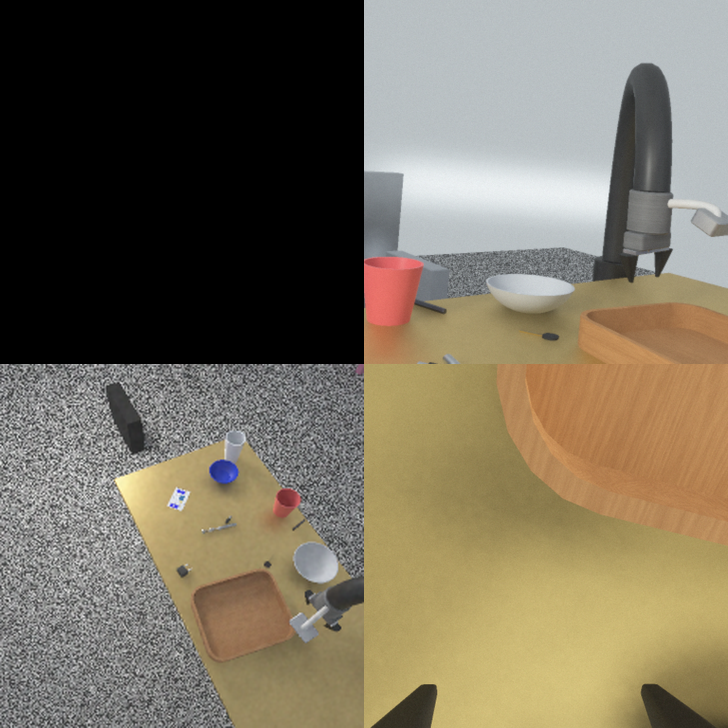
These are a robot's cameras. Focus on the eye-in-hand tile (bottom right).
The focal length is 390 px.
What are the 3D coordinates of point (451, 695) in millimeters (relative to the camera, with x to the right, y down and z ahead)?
(-49, 78, 204)

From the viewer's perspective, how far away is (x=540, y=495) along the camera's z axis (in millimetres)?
158

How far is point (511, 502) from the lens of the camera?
159 millimetres

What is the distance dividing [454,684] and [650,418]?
0.512 feet

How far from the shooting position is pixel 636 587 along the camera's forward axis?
0.18m

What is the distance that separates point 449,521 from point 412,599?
0.04 m

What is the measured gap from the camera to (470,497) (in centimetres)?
15.7

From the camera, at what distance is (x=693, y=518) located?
124mm

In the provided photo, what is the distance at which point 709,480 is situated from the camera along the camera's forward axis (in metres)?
0.16

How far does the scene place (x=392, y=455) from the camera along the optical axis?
0.15 meters

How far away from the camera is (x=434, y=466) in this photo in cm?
15.1

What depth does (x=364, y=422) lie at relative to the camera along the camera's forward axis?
0.14m

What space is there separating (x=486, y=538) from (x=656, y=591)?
3.14 inches

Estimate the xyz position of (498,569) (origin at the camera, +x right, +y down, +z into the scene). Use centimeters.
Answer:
(-2.1, 1.1, 17.2)

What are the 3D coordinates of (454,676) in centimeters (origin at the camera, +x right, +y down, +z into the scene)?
(-4.7, 6.7, 19.8)
